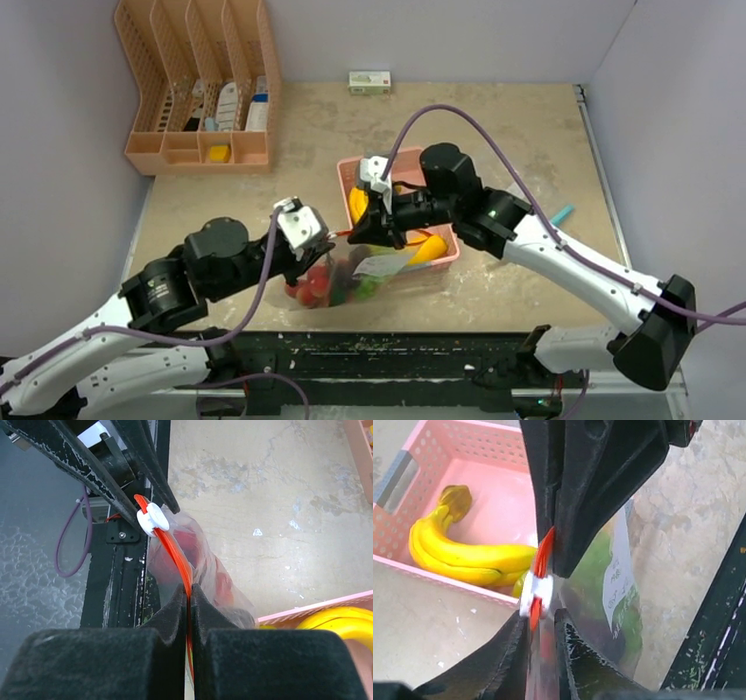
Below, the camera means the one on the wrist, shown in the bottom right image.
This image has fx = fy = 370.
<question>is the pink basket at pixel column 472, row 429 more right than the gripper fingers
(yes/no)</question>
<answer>no</answer>
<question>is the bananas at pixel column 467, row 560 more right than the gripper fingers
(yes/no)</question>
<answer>no</answer>
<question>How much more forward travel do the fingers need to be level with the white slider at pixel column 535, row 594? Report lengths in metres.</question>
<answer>0.009 metres in the pointing direction.</answer>
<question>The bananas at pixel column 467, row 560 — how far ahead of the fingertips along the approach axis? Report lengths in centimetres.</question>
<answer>About 18.4 centimetres, forward only.</answer>
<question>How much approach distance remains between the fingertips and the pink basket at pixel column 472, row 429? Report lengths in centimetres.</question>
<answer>36.0 centimetres in the pointing direction.</answer>
